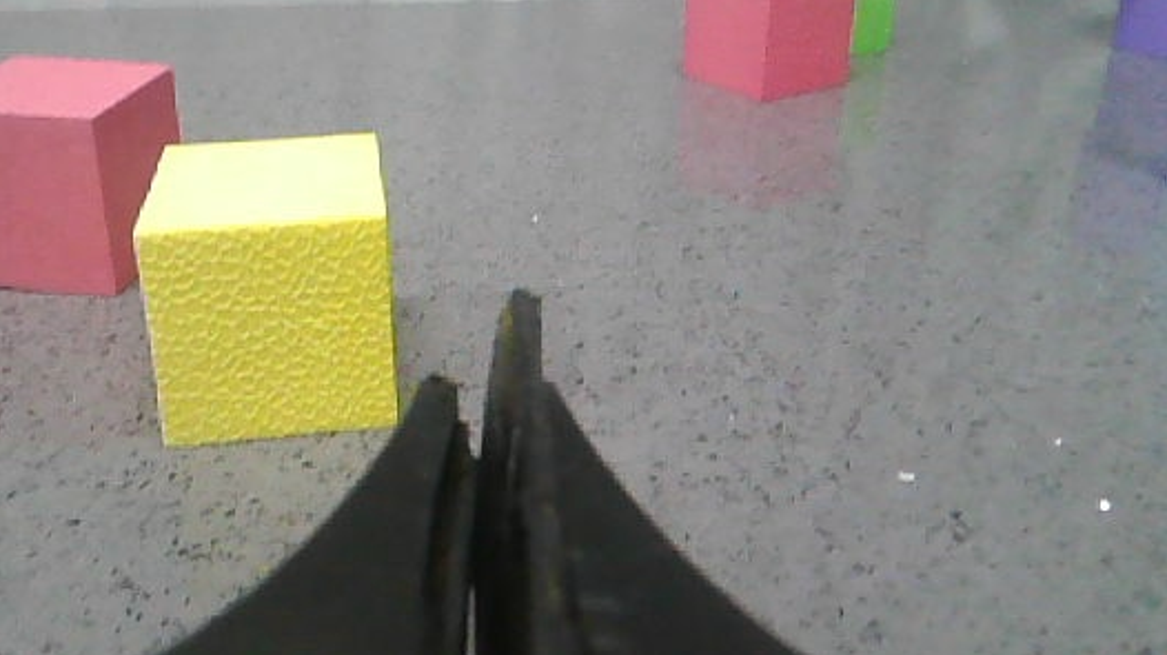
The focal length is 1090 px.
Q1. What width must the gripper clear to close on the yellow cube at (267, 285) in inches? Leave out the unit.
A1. 2.3

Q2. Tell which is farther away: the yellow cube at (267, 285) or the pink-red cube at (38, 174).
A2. pink-red cube

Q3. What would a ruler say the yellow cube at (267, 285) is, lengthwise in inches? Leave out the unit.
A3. 3.3

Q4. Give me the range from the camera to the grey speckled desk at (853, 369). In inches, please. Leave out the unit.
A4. 12.2

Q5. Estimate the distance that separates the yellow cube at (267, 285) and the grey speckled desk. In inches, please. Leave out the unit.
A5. 6.5

